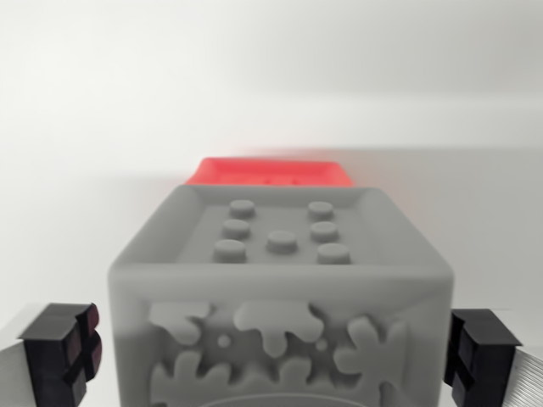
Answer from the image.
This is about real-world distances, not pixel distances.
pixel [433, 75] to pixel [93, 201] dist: 13.8 cm
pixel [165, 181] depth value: 16.9 cm
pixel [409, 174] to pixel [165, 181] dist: 9.6 cm
